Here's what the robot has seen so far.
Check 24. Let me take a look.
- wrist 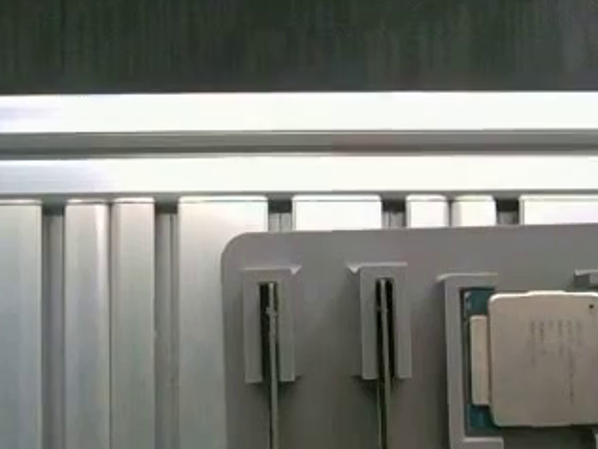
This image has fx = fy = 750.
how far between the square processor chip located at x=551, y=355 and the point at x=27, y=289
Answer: 0.179 m or so.
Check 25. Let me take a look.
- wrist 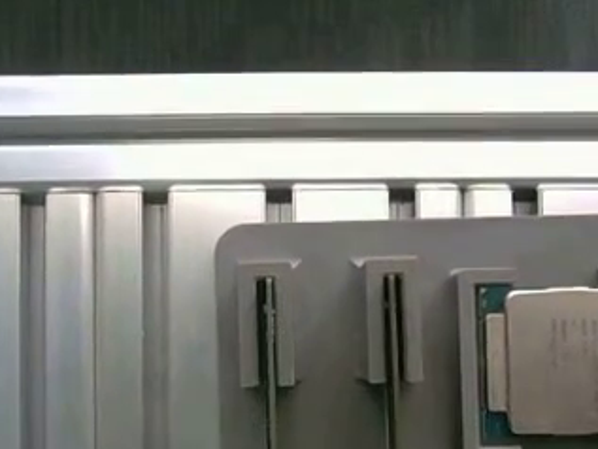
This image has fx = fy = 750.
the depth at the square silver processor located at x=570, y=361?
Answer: About 0.214 m.
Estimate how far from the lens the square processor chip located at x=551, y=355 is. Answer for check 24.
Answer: It's roughly 0.234 m from the lens.
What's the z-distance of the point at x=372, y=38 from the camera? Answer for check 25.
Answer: The depth is 1.135 m.
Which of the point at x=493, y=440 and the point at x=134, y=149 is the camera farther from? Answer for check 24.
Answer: It's the point at x=134, y=149.
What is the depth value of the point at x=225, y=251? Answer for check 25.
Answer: The point at x=225, y=251 sits about 0.235 m away.
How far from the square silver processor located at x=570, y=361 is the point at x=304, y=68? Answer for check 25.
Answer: Straight line: 0.949 m.
